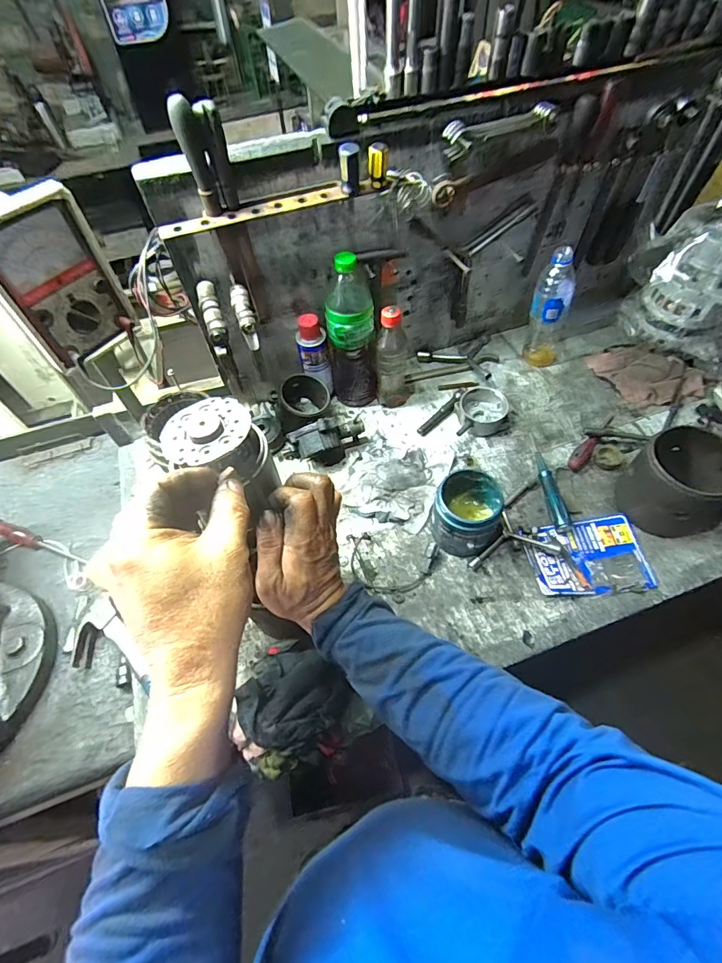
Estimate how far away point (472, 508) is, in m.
0.575
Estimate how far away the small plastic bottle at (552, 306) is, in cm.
76.9
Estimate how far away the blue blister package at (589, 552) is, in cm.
62.8
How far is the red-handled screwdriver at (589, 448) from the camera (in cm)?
72.6
